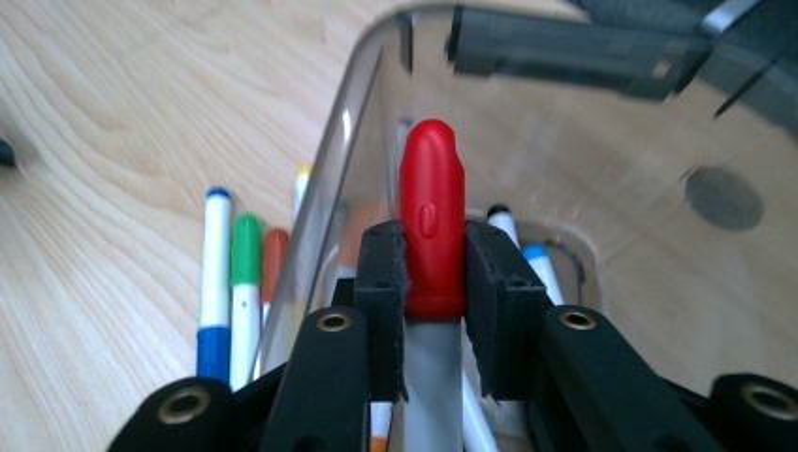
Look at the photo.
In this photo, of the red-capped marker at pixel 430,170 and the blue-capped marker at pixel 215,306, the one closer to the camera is the red-capped marker.
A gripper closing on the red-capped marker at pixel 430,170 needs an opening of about 16 mm.
